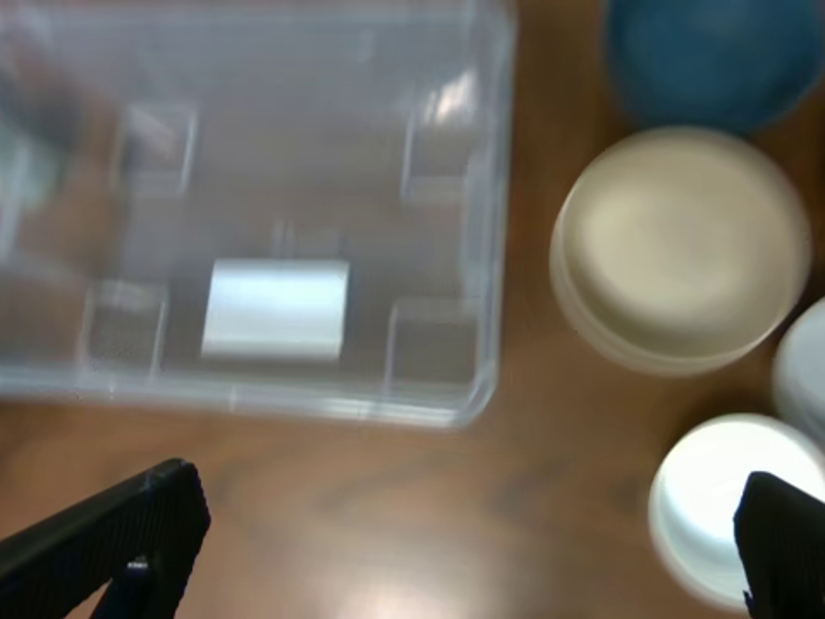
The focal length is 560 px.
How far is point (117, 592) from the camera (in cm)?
8.2
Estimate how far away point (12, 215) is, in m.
0.45
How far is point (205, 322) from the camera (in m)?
0.48
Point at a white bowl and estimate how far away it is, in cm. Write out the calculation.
Location: (679, 238)
Endpoints: (592, 164), (764, 336)
Size in pixels = sqrt((764 - 592)**2 + (336 - 164)**2) = 243 px
True size ~ 17.5 cm
Distance = focal length * true size / size in pixels = 560 * 17.5 / 243 = 40.3 cm
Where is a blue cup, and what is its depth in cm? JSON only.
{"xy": [717, 61], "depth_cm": 46.2}
